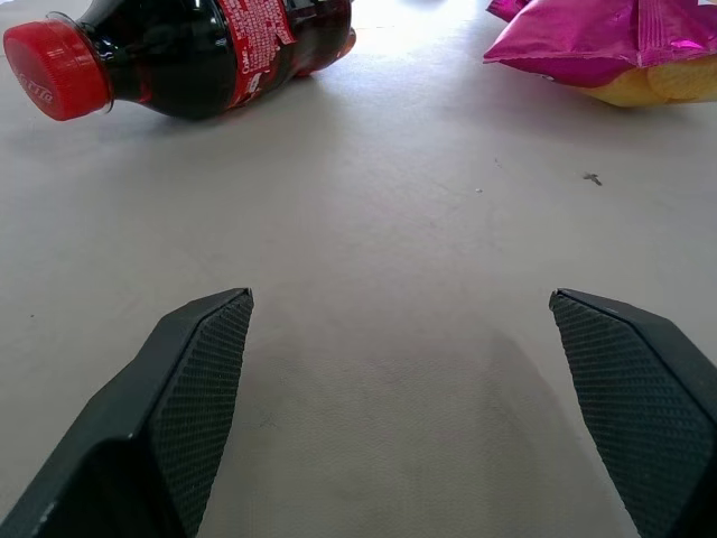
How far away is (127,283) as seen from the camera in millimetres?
125

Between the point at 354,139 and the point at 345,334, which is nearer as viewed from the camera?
the point at 345,334

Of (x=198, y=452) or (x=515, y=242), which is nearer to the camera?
(x=198, y=452)

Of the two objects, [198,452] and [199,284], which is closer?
[198,452]

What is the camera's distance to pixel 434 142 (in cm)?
19.0

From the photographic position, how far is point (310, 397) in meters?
0.106

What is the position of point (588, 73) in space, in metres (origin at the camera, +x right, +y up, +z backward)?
(0.101, 0.087, -0.195)

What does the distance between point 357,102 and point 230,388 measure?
164 mm

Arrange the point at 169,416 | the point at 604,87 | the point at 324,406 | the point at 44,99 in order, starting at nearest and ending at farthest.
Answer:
the point at 169,416, the point at 324,406, the point at 44,99, the point at 604,87

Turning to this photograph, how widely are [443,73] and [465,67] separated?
1.6cm

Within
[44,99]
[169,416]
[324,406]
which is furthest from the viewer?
[44,99]

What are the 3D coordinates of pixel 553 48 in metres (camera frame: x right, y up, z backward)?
(0.084, 0.096, -0.191)

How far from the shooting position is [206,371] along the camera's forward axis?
2.95 inches

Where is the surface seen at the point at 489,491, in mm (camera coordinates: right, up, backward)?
(27, -47, -94)

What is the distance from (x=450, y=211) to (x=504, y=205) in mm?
21

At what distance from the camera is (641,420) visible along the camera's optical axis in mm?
70

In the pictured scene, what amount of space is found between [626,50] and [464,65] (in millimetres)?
86

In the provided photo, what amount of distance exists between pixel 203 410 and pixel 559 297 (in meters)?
0.076

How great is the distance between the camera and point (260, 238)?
0.142 meters

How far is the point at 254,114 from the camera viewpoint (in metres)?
0.198

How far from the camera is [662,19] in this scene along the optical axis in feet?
0.592

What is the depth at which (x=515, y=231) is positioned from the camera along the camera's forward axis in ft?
0.500
